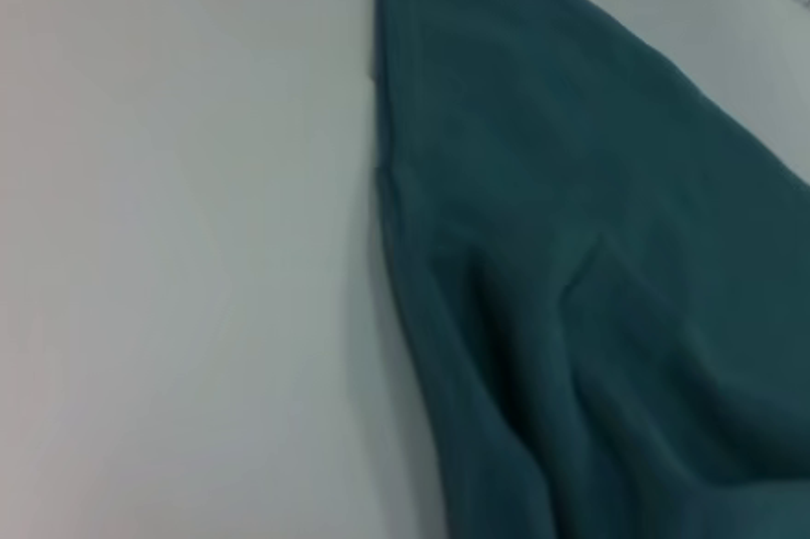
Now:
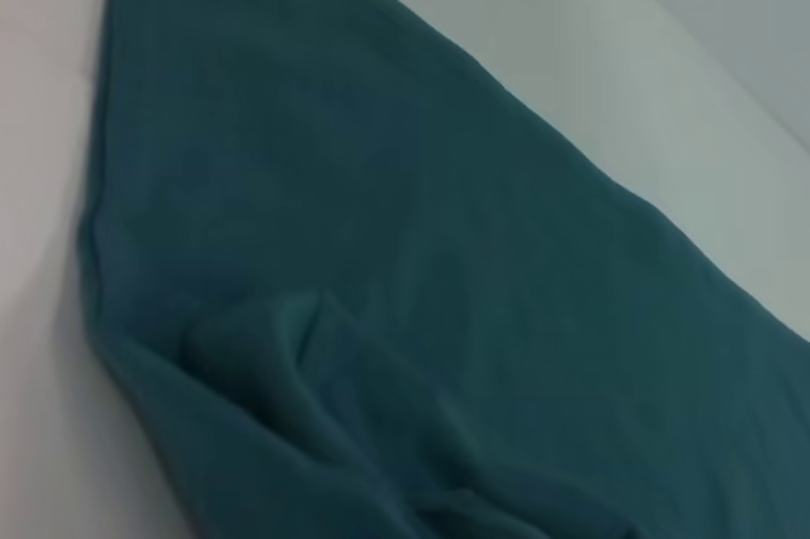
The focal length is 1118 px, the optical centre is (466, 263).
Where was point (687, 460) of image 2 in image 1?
out of view
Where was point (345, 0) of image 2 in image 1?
[562, 10]
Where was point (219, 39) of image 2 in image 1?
[473, 42]
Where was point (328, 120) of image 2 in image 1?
[567, 116]
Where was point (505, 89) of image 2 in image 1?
[702, 93]
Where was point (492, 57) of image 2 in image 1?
[685, 65]
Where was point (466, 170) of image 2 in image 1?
[683, 166]
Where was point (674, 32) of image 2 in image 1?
out of view
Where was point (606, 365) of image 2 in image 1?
out of view
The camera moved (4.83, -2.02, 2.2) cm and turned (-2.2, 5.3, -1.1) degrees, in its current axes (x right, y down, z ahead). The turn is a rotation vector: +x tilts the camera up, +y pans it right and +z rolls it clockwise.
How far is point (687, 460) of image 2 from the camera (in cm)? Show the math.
In image 1: out of view, so can't triangulate
Depth by eye ≈ 45.9 cm
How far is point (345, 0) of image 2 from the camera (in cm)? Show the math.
In image 1: (562, 10)
Lens distortion: small
Without the rotation = (562, 10) rotated by (2.2, -5.3, 1.1) degrees = (464, -34)
Disparity in x = 464 − 345 = 119 px
Pixels from centre = 464 − 466 = -2 px
Depth = (focal length × move right − pixels from centre × move ahead) / disparity = (1118 × 4.83 − (-2) × 2.2) / 119 = (5399.94 − (-4.4)) / 119 = 5404.34 / 119 = 45.4 cm
